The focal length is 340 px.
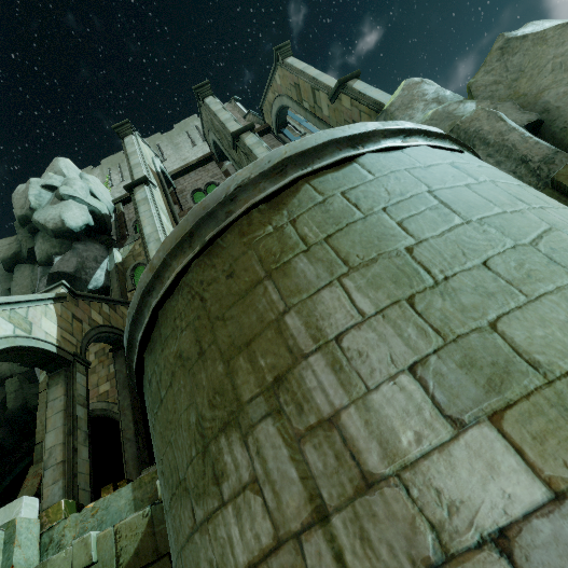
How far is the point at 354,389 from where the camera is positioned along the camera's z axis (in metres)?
1.90

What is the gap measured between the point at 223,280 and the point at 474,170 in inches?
95.0

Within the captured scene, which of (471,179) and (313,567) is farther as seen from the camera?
(471,179)

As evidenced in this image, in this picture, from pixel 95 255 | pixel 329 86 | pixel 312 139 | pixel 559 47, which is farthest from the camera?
pixel 95 255

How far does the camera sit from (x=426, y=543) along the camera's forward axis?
1430 mm

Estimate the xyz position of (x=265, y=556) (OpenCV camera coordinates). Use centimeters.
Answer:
(-10, 148, 180)

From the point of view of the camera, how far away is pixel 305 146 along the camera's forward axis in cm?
331

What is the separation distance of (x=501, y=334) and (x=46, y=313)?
11575 mm

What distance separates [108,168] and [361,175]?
109 feet

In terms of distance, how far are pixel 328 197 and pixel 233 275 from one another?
1.01 m

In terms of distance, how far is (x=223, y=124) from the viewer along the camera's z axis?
14.7 metres

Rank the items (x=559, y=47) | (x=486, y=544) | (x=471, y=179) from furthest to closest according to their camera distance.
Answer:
(x=559, y=47)
(x=471, y=179)
(x=486, y=544)

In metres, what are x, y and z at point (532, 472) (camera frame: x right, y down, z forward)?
(1.05, 0.80, 1.45)

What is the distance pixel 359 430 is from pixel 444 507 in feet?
1.57

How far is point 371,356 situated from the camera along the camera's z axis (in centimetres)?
198

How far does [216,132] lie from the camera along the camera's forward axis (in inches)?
673

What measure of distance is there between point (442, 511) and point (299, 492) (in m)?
0.71

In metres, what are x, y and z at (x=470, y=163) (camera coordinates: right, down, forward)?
(1.75, -1.13, 3.34)

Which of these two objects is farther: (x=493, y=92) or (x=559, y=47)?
(x=493, y=92)

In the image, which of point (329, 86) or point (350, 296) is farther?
point (329, 86)

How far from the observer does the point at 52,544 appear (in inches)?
229

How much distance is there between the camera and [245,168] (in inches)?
132

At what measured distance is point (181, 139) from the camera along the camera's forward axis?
99.0ft
